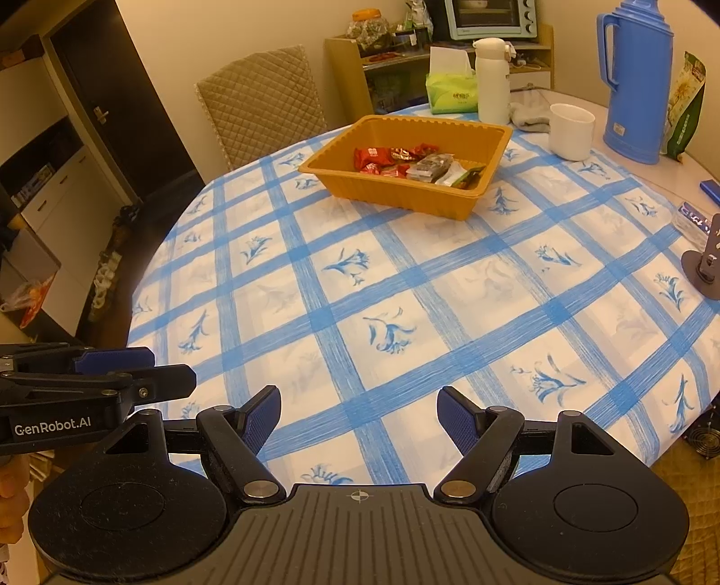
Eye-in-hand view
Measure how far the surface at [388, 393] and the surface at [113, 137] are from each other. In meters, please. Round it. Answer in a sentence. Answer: The surface at [113, 137] lies at a distance from the surface at [388, 393] of about 3.35 m.
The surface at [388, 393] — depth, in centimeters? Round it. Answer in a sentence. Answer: Seen from the camera, the surface at [388, 393] lies at a depth of 30 cm.
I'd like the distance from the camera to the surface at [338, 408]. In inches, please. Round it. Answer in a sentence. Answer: The range from the camera to the surface at [338, 408] is 12 in.
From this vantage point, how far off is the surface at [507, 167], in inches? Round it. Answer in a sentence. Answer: The camera is separated from the surface at [507, 167] by 19 in.
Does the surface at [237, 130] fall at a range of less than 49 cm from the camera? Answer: no
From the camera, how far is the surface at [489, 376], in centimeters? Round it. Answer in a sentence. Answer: The depth of the surface at [489, 376] is 29 cm.
